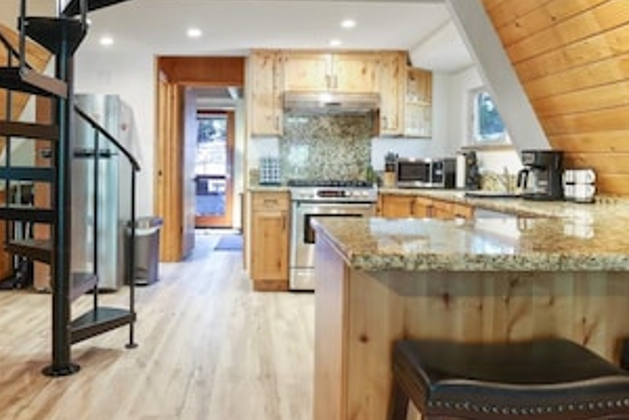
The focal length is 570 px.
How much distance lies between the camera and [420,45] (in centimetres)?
487

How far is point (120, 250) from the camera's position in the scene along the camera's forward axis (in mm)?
4829

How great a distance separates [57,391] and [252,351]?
3.69 ft

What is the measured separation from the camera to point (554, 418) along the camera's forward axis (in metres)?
1.27

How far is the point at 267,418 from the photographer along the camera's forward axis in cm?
253

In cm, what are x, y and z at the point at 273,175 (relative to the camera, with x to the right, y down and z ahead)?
(-44, -37, 573)

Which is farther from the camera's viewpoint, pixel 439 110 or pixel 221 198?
pixel 221 198

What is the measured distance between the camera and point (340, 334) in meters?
1.69

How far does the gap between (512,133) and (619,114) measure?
795 millimetres

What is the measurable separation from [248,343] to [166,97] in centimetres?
319

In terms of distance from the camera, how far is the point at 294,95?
527 cm

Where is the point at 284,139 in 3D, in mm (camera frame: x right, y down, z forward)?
(-339, -736, 5750)

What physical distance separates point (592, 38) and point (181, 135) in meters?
4.31

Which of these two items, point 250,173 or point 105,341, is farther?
point 250,173

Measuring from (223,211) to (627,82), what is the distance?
8067mm

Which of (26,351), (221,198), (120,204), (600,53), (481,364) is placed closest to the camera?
(481,364)

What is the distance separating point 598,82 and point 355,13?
183 cm

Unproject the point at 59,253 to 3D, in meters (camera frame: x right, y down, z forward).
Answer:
(-1.33, 0.22, 2.84)

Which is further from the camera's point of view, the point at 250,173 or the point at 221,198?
the point at 221,198

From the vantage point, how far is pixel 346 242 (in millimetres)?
1567

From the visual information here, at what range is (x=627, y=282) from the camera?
1.70m

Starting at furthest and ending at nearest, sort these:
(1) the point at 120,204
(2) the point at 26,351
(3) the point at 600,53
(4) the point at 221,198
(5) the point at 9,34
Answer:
(4) the point at 221,198, (1) the point at 120,204, (5) the point at 9,34, (2) the point at 26,351, (3) the point at 600,53

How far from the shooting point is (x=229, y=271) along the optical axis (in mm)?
5739
